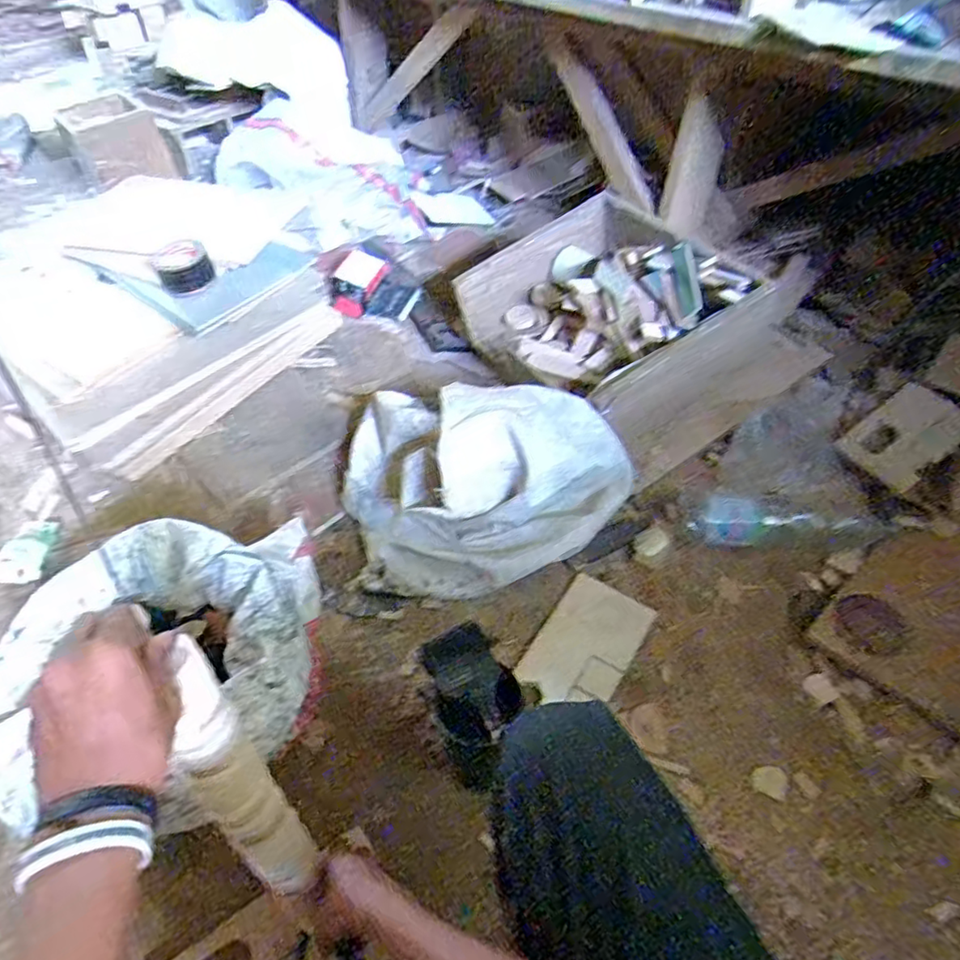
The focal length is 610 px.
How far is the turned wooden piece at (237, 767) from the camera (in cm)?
50.5
